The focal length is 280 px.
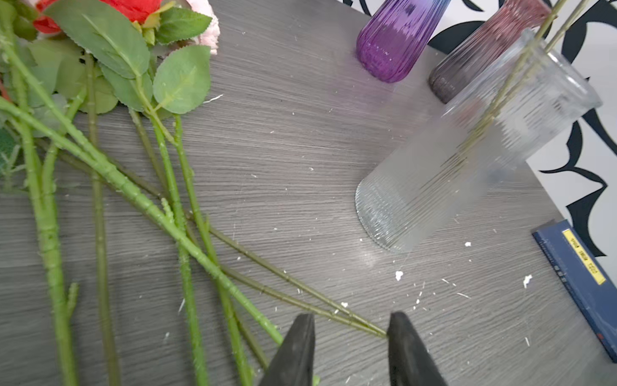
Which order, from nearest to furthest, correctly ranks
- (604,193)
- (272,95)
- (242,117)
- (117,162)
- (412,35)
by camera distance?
(117,162), (242,117), (272,95), (412,35), (604,193)

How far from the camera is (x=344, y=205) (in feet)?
0.95

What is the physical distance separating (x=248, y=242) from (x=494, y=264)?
1.045ft

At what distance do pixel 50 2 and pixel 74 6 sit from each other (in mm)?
16

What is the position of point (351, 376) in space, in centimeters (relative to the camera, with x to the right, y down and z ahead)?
(3.3, 12.4, 21.4)

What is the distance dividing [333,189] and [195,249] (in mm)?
147

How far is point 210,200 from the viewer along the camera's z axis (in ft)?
0.77

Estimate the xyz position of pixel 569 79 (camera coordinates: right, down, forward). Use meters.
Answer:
(0.160, -0.065, 0.148)

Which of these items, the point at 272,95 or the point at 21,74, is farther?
the point at 272,95

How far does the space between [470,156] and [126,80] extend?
0.26 m

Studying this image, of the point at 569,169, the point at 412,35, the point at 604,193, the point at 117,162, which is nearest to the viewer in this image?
the point at 117,162

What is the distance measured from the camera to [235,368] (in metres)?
0.19

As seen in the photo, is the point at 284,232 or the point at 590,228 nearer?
the point at 284,232

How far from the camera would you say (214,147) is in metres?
0.26

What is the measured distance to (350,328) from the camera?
0.23 metres

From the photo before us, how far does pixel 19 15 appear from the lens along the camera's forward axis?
21.3cm

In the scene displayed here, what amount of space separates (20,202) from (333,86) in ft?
1.05

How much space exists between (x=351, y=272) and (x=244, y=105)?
0.19 meters

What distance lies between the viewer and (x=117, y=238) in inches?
7.82

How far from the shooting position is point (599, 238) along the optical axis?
52.9cm

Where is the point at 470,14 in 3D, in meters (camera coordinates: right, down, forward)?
(0.434, -0.450, 0.675)

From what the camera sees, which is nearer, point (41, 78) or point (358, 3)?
point (41, 78)

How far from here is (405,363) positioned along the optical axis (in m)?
0.07
